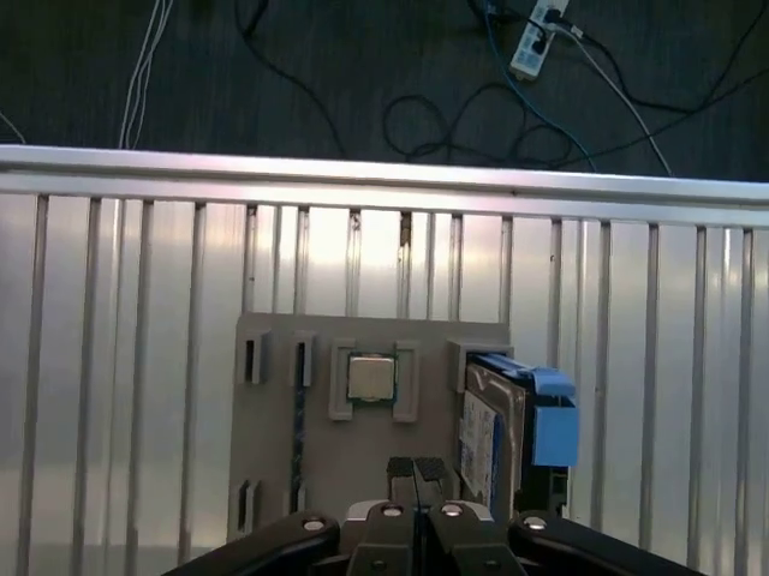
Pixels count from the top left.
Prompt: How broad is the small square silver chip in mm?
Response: 33 mm

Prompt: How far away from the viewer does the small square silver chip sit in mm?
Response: 347 mm

